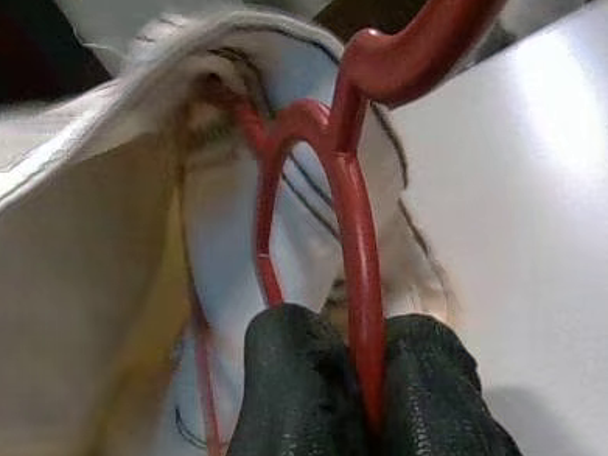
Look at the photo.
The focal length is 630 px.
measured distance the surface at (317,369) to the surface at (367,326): 0.4 inches
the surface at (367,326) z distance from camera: 3.2 inches
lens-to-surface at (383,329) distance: 3.2 inches
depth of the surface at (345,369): 3.0 inches
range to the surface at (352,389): 2.9 inches
